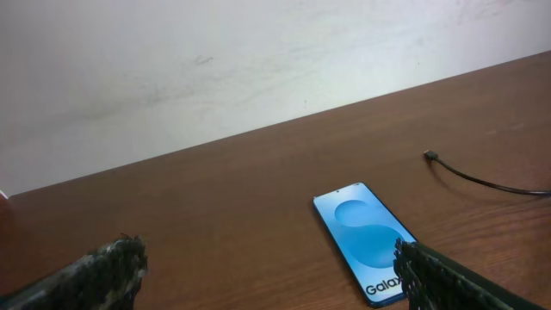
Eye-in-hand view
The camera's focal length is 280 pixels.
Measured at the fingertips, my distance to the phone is 243 millimeters.
